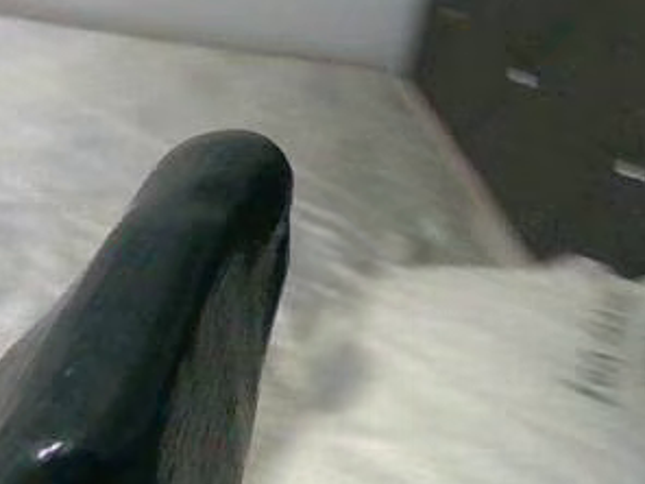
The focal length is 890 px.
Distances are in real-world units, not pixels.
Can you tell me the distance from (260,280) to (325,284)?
796 mm

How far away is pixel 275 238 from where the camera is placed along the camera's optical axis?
0.326 feet

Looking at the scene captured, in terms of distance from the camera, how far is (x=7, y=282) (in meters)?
0.81

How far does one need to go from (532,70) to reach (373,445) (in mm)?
638

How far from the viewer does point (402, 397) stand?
1.808ft

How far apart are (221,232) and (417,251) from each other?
0.90 m

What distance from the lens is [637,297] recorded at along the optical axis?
647 millimetres

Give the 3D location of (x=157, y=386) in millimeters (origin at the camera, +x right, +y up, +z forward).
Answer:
(-11, -10, 66)

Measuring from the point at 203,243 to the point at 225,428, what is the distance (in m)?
0.02

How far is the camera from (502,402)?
54.4cm

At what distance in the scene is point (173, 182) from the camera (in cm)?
9.0

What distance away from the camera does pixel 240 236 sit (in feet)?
0.28

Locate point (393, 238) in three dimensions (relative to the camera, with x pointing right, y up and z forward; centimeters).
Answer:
(8.1, 0.4, 99.2)

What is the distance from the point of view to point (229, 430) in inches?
3.34

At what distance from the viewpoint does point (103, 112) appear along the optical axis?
1.12 meters

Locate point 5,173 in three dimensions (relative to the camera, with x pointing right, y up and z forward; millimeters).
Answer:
(-320, 73, 959)

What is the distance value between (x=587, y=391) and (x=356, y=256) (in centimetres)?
43.0
